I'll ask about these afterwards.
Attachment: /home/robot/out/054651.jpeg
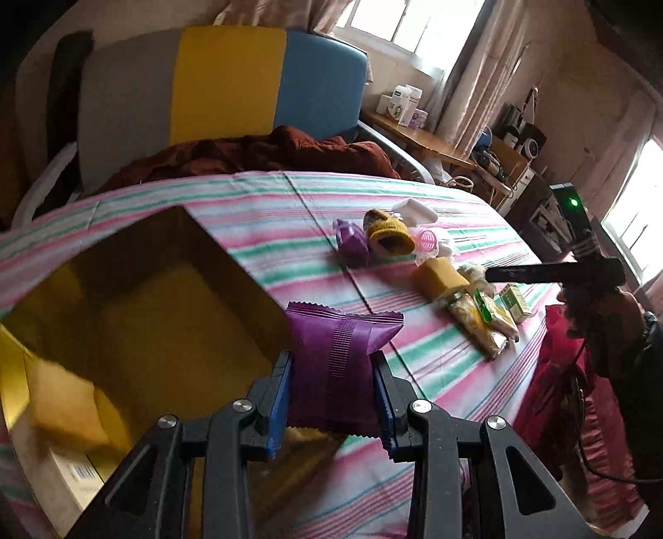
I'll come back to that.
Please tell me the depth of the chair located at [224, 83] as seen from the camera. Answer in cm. 58.2 cm
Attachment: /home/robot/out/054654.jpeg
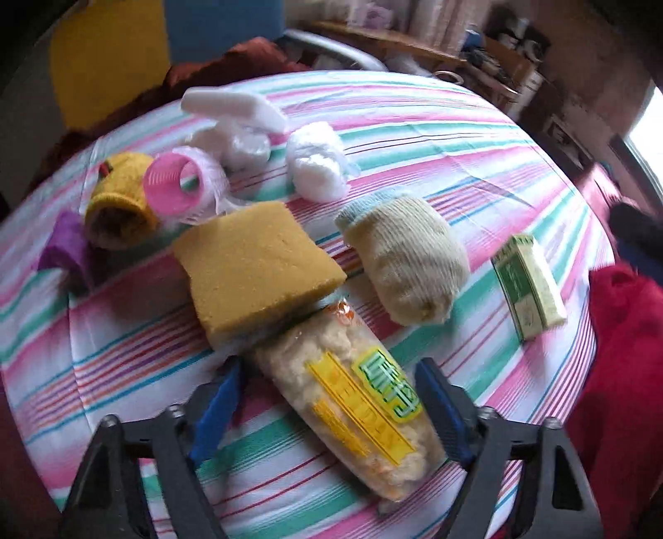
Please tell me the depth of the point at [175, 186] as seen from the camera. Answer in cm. 9.8 cm
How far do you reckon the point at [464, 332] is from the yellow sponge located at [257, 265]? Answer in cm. 12.6 cm
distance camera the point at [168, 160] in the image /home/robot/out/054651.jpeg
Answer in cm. 45.8 cm
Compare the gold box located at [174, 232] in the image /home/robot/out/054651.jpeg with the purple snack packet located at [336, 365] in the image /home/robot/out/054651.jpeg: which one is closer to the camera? The purple snack packet
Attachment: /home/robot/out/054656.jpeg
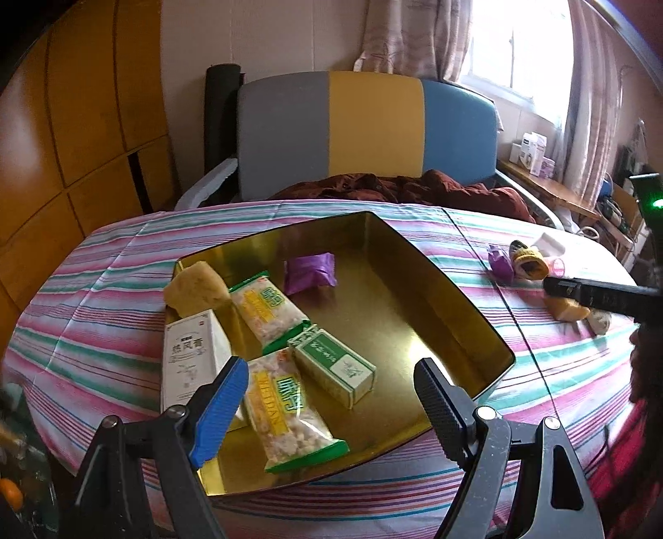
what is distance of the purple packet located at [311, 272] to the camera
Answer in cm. 29.2 cm
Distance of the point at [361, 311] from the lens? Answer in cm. 28.2 cm
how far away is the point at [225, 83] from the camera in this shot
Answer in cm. 77.1 cm
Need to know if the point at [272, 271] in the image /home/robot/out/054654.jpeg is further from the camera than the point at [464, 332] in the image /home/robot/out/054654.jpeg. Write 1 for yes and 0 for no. 0
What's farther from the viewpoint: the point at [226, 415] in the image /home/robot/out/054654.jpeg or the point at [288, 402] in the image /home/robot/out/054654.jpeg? The point at [288, 402] in the image /home/robot/out/054654.jpeg
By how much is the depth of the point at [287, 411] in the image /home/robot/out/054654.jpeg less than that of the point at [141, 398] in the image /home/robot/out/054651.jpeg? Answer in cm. 4.8 cm
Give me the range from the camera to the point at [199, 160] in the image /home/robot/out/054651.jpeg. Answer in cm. 51.2 cm
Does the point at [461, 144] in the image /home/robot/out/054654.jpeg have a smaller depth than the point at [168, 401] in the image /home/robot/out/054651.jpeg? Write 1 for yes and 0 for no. 0
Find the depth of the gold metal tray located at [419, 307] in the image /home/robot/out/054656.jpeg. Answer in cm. 28.3 cm
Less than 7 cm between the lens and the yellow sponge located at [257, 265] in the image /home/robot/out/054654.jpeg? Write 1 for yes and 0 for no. 0
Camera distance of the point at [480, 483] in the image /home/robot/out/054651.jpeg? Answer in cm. 4.8 cm
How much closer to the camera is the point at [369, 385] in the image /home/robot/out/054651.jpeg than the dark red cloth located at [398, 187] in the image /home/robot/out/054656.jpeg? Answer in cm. 73.8 cm
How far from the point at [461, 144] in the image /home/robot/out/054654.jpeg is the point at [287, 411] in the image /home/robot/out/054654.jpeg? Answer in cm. 33.4 cm
